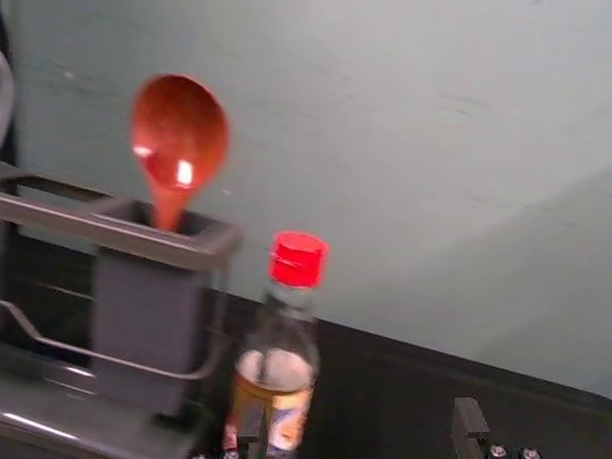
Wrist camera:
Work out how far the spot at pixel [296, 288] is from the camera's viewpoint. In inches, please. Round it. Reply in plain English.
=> From the lens, the spot at pixel [296, 288] is about 10 in away.
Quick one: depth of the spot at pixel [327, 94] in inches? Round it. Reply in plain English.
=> The spot at pixel [327, 94] is at a depth of 30 in.
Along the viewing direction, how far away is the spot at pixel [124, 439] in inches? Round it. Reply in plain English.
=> In this image, the depth of the spot at pixel [124, 439] is roughly 12 in.
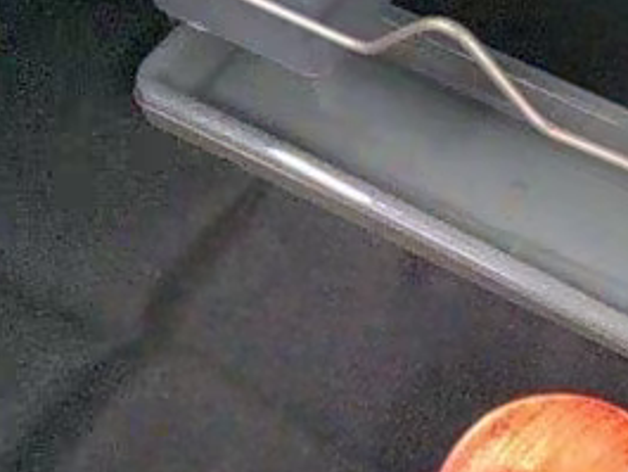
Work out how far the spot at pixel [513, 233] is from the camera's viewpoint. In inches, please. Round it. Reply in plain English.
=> From the lens, the spot at pixel [513, 233] is about 10 in away.
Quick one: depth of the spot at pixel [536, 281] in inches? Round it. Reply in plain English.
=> The spot at pixel [536, 281] is at a depth of 9 in.
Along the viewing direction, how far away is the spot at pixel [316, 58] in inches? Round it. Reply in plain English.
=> In this image, the depth of the spot at pixel [316, 58] is roughly 9 in.
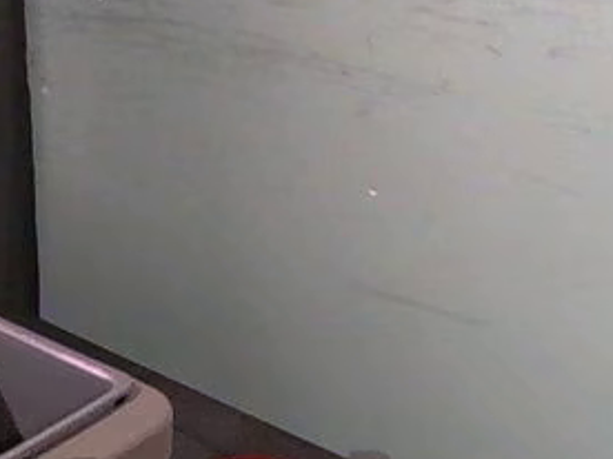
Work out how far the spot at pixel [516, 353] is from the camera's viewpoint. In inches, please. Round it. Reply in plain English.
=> From the lens, the spot at pixel [516, 353] is about 29 in away.
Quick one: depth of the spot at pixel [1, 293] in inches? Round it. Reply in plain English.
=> The spot at pixel [1, 293] is at a depth of 39 in.
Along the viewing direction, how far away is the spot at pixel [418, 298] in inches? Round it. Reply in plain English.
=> In this image, the depth of the spot at pixel [418, 298] is roughly 30 in.
